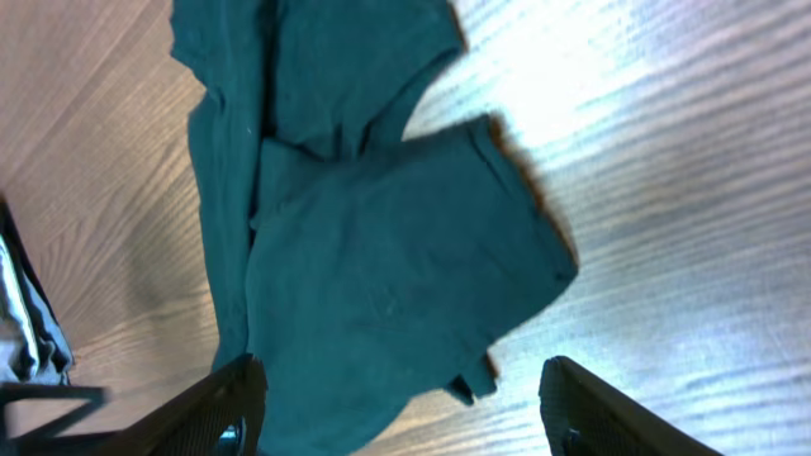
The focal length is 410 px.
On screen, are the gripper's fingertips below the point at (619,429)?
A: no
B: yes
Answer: A
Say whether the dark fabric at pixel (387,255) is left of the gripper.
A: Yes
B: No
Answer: A
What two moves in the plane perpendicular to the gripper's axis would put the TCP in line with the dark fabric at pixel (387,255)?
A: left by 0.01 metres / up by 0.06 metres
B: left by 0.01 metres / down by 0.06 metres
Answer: B
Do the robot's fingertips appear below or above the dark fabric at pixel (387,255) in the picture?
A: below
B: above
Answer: A
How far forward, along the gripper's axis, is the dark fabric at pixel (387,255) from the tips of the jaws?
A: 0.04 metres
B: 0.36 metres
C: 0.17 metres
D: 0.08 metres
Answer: C
